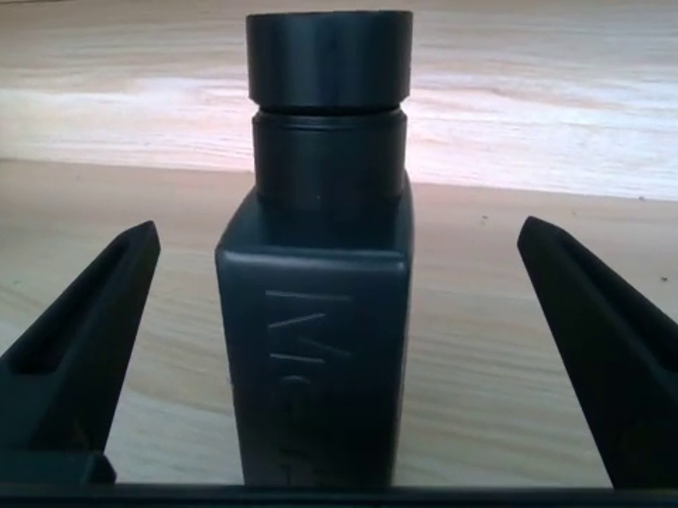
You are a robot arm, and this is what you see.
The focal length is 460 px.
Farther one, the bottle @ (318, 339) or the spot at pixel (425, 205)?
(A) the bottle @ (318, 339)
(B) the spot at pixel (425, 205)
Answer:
B
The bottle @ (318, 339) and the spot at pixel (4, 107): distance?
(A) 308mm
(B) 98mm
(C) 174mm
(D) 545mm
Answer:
D
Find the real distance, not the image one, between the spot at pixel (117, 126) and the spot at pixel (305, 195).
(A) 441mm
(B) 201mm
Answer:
A
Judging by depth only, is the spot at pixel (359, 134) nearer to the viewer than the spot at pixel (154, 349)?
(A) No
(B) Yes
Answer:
B
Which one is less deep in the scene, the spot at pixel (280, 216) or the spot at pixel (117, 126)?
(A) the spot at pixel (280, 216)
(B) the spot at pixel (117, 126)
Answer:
A
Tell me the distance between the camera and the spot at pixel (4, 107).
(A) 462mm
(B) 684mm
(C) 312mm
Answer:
A
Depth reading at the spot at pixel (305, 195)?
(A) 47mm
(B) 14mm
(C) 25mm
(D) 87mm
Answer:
D
